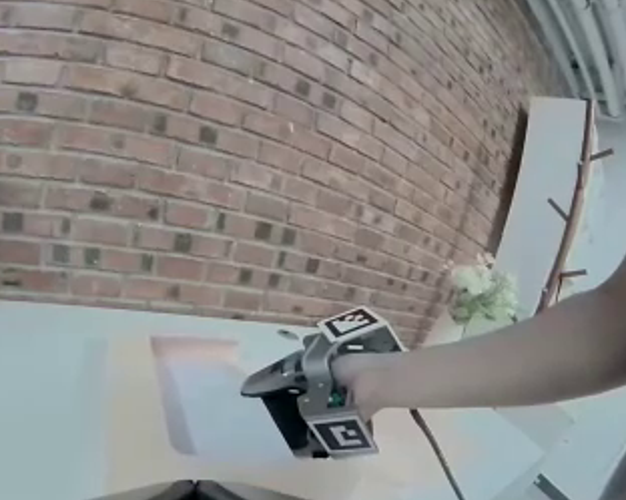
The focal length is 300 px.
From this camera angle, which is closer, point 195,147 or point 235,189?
point 195,147

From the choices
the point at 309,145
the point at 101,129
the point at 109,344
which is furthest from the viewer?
the point at 309,145

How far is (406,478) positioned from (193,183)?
0.66m

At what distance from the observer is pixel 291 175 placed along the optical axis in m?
0.78

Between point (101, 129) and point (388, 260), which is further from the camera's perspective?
point (388, 260)

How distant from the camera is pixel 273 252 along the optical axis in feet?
2.59

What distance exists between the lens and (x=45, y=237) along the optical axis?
45.2cm

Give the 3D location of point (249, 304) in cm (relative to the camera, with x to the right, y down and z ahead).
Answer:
(-16.0, 13.9, 78.1)

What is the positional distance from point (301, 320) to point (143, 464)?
0.73m

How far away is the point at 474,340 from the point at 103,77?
0.70 meters

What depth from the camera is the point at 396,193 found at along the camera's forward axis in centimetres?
101.3

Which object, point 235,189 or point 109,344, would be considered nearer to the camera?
point 109,344

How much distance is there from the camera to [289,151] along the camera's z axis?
0.76 metres

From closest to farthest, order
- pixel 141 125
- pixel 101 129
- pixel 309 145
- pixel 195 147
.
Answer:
pixel 101 129
pixel 141 125
pixel 195 147
pixel 309 145

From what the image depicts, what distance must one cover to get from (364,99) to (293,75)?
0.732 ft

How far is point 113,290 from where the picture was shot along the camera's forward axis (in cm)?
55.6

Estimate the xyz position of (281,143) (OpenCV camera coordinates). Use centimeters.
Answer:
(-6.4, -25.3, 74.3)

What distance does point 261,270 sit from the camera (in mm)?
780

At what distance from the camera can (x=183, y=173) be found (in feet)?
2.01

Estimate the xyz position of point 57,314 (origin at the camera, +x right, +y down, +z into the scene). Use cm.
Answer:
(-48.8, 10.3, 44.0)

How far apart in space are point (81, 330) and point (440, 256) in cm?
122.8

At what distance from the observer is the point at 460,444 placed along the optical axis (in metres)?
0.53

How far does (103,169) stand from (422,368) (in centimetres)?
61.6
